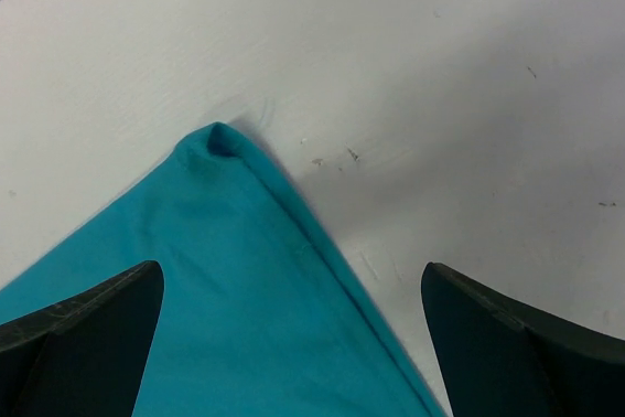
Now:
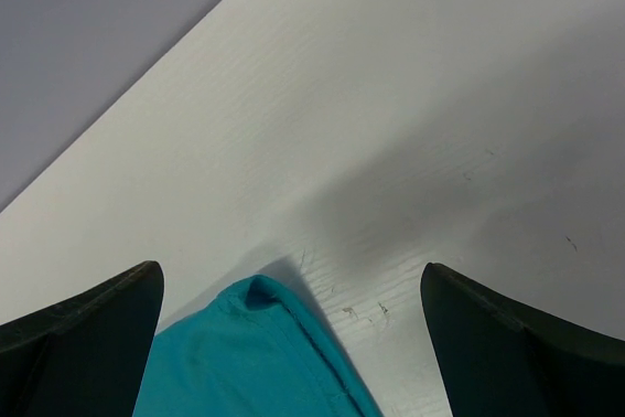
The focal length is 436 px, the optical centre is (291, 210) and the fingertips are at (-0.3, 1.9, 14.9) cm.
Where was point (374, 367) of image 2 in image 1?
[342, 216]
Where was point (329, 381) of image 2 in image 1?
[293, 234]
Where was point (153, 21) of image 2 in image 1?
out of view
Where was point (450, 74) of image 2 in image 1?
out of view
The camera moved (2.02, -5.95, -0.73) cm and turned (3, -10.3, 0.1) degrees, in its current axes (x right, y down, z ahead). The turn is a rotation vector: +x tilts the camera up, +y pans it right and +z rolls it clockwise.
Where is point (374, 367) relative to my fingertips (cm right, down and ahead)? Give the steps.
Same point in image 1: (342, 216)
Lens distortion: small
With the camera's turn undone = (342, 216) rotated by (-3, 10.3, -0.1) degrees = (424, 239)
Disparity in y = 239 - 367 = -128 px
Pixels from centre = 239 - 210 = 29 px
Depth = (focal length * move down - pixels from centre * move ahead) / disparity = (436 * (-5.95) - 29 * (-0.73)) / (-128) = (-2594.2 - (-21.17)) / (-128) = -2573.03 / (-128) = 20.1 cm
Right of the camera = (x - centre x) * depth / focal length = (374 - 291) * 20.1 / 436 = 3.8 cm
Down from the camera = (y - centre y) * depth / focal length = (367 - 210) * 20.1 / 436 = 7.2 cm
From the fingertips = (right, down, depth) - fingertips = (3.8, 7.2, 20.1) - (-0.3, 1.9, 14.9) = (4.1, 5.3, 5.2) cm
Would closing now pinch that exact spot? no
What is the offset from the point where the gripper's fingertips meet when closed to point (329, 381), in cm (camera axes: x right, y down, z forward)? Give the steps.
Same point in image 1: (293, 234)
Lens distortion: small
With the camera's turn undone = (293, 234) rotated by (-3, 10.3, -0.1) degrees = (373, 258)
Disparity in y = 258 - 381 = -123 px
Pixels from centre = 258 - 210 = 48 px
Depth = (focal length * move down - pixels from centre * move ahead) / disparity = (436 * (-5.95) - 48 * (-0.73)) / (-123) = (-2594.2 - (-35.04)) / (-123) = -2559.16 / (-123) = 20.8 cm
Right of the camera = (x - centre x) * depth / focal length = (329 - 291) * 20.8 / 436 = 1.8 cm
Down from the camera = (y - centre y) * depth / focal length = (381 - 210) * 20.8 / 436 = 8.2 cm
From the fingertips = (right, down, depth) - fingertips = (1.8, 8.2, 20.8) - (-0.3, 1.9, 14.9) = (2.1, 6.3, 5.9) cm
Would closing now pinch that exact spot? no
